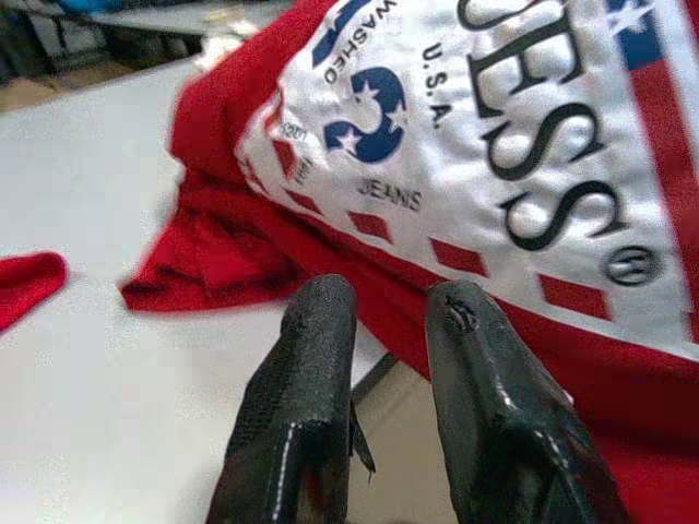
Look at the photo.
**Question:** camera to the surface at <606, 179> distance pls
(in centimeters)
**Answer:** 14.0cm.

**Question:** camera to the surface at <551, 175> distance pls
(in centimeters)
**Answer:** 14.9cm.

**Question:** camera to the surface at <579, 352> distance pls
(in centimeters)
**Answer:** 16.0cm.

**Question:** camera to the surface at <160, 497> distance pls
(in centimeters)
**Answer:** 18.7cm.

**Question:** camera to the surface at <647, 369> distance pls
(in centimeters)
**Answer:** 14.8cm.

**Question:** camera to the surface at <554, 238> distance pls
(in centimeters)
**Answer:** 15.1cm.

